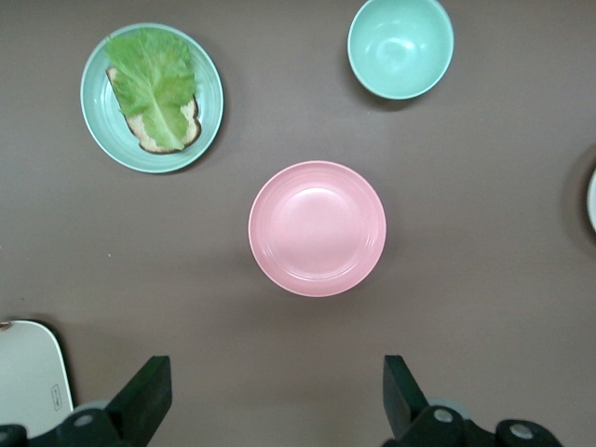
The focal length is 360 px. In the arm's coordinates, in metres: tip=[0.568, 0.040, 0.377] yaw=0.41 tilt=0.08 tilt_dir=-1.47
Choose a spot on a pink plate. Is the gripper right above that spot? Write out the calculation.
Pink plate: pixel (318, 228)
Going straight down, the gripper lands at: (300, 227)
Offset right in the picture: about 0.026 m
Offset up in the picture: about -0.003 m
Picture right, in the arm's axes = (cos(yaw), sin(yaw)) = (cos(0.41), sin(0.41)) = (0.917, 0.399)
Picture up, in the arm's axes = (-sin(yaw), cos(yaw)) = (-0.399, 0.917)
Move = offset right * picture right + offset up * picture up = 0.026 * (0.917, 0.399) + (-0.003) * (-0.399, 0.917) = (0.025, 0.008) m
Goal = tip + move = (0.568, 0.040) + (0.025, 0.008) = (0.593, 0.048) m
Distance to move = sqrt(0.025^2 + 0.008^2) = 0.026 m
Lined up (within 0.02 m)? 0.026 >= 0.02, so no
